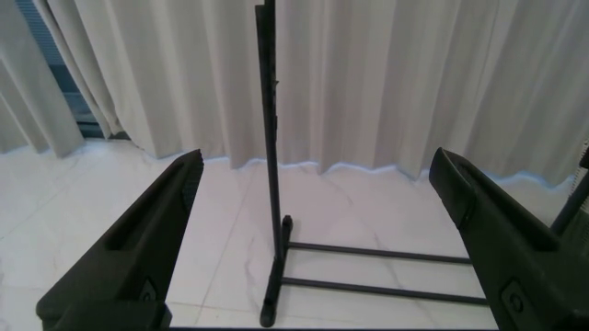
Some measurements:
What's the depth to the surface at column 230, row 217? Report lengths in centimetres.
114.4 cm
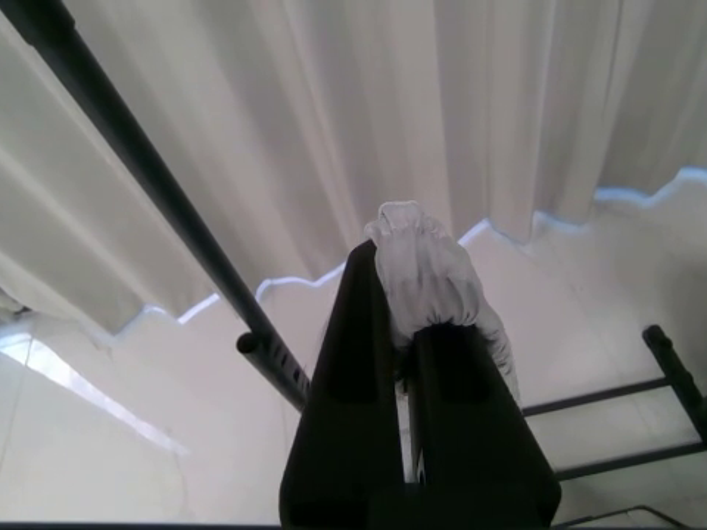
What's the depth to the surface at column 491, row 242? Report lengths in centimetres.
136.3 cm
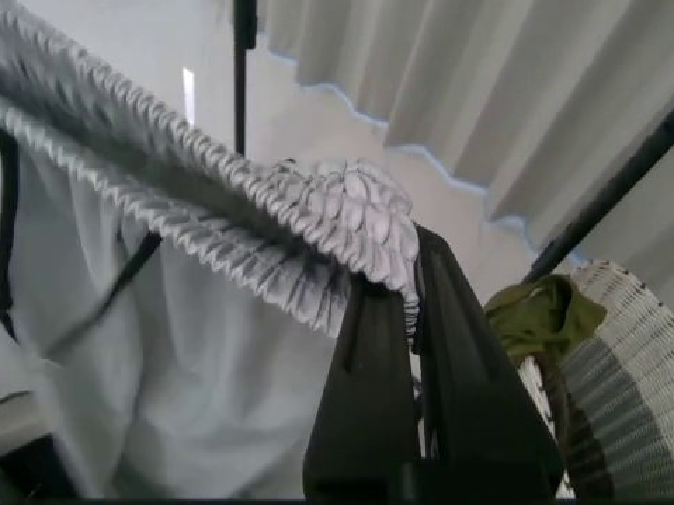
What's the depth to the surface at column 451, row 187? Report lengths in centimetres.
146.0 cm
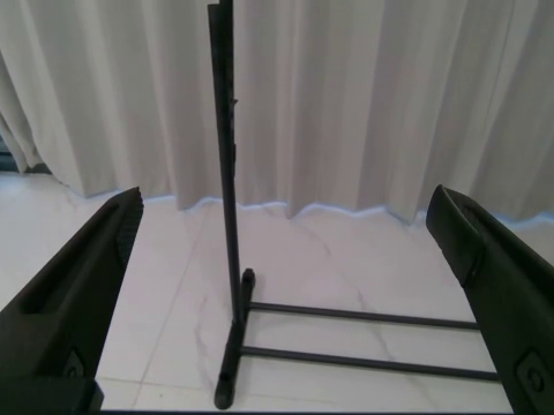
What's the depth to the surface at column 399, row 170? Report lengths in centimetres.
132.7 cm
